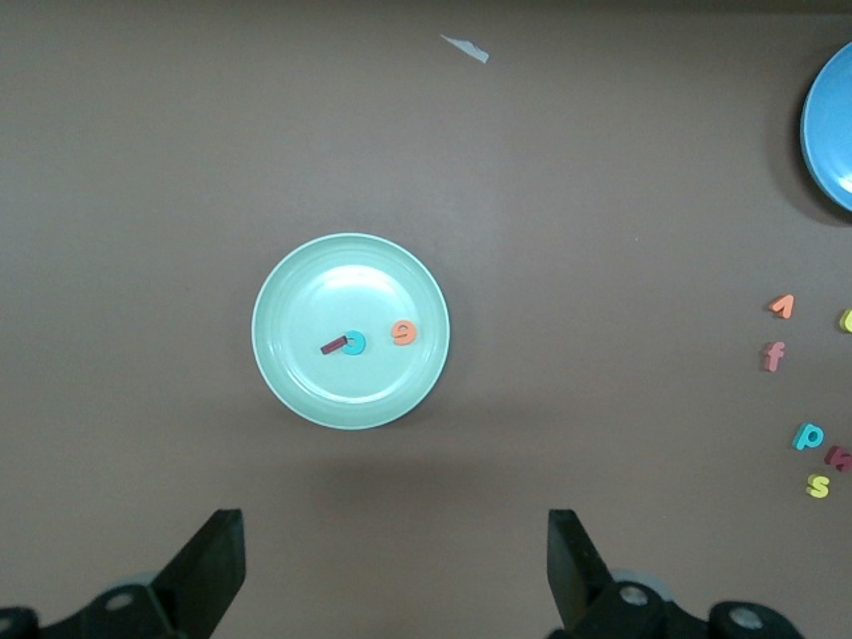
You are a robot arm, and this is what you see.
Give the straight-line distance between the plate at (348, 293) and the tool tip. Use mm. Around 393 millimetres, I'd say.
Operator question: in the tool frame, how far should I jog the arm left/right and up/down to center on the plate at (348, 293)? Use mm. It's 76 millimetres to the left and 62 millimetres up in the gripper's frame.
